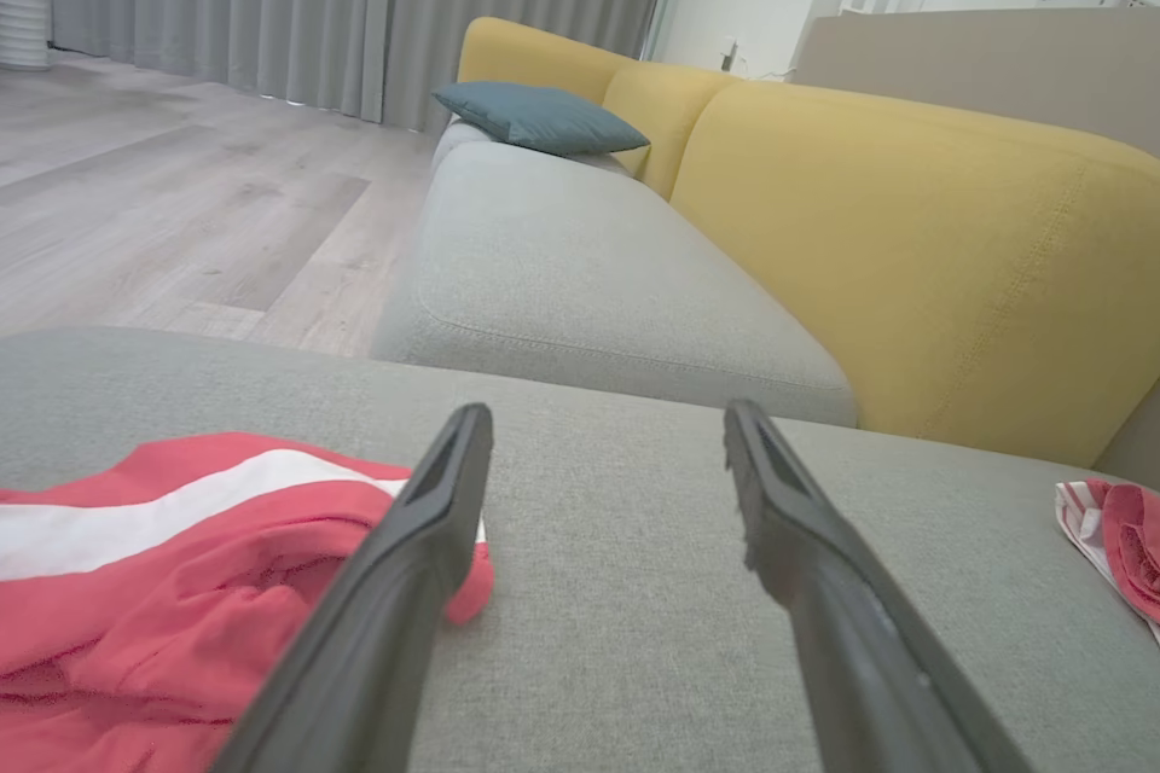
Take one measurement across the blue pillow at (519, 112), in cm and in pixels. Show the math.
True size ≈ 64.9 cm
Opposite edges: (434, 92), (648, 143)
Size in the image = √((648 − 434)² + (143 − 92)²) = 220 px
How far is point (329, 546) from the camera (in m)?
0.184
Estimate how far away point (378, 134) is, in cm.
301.3
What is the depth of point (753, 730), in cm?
22.0
